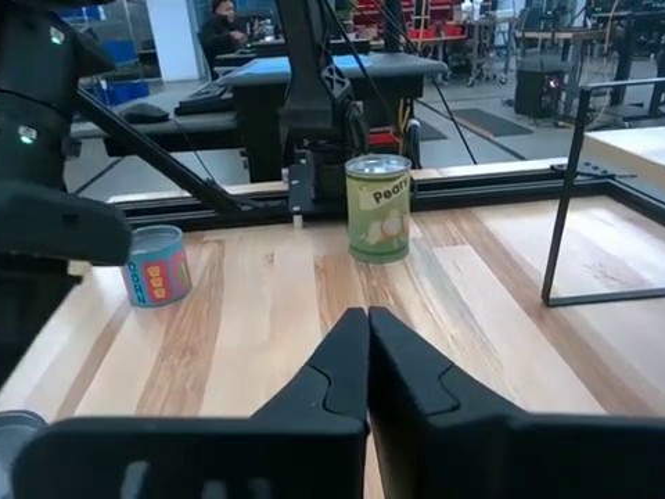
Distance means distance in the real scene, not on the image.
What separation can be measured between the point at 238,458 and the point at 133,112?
104.6cm

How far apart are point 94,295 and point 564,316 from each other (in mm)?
450

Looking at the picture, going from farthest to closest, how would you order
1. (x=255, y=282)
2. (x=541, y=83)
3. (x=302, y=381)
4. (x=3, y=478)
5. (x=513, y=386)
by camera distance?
1. (x=541, y=83)
2. (x=255, y=282)
3. (x=513, y=386)
4. (x=3, y=478)
5. (x=302, y=381)

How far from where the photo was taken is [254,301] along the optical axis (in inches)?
16.94

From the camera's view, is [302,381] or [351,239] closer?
[302,381]

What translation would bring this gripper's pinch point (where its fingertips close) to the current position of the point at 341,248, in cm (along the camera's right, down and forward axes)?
(0.3, -2.0, 41.2)

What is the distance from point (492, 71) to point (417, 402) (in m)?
4.855

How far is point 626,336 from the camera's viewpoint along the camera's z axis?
13.94 inches

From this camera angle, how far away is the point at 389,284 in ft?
1.461

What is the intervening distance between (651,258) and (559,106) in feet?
13.181

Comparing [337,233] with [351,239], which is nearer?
[351,239]

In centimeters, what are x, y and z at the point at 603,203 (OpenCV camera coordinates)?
(35.5, -6.1, 59.4)

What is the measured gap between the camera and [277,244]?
54.3 centimetres

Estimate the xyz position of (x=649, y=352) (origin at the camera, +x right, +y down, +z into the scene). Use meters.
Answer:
(0.234, 0.076, 0.335)

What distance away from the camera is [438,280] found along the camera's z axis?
17.53 inches

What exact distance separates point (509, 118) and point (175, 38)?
312.5 centimetres

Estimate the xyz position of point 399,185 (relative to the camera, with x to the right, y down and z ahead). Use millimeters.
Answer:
(67, -64, 452)

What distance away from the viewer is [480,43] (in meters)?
4.246

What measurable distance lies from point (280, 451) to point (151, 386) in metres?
0.337

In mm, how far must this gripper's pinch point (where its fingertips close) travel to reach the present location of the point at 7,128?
204

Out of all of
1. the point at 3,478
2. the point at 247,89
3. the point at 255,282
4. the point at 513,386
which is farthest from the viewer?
the point at 247,89

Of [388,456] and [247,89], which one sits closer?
[388,456]

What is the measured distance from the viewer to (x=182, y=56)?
420.3 cm

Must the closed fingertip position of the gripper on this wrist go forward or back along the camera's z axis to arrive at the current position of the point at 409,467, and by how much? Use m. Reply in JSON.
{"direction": "back", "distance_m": 0.040}

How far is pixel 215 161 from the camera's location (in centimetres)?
99.3

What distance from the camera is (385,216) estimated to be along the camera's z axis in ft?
1.511

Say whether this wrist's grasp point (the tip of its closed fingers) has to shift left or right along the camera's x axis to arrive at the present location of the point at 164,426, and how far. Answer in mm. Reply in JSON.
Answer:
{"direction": "left", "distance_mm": 21}
